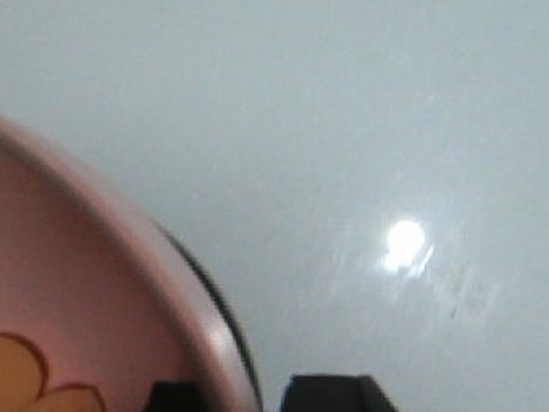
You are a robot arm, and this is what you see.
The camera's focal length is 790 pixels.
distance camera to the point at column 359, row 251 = 31.7 centimeters
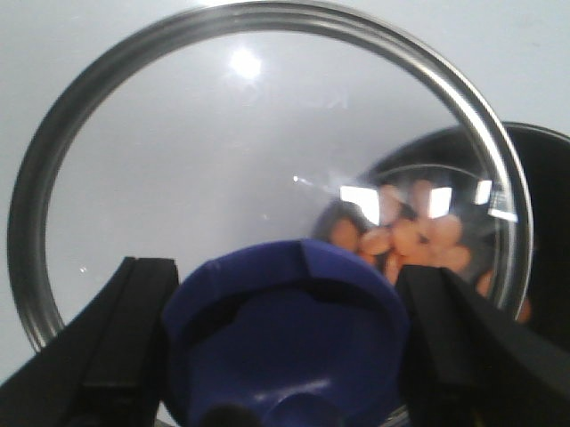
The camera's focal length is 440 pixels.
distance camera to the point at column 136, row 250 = 28.3 centimeters
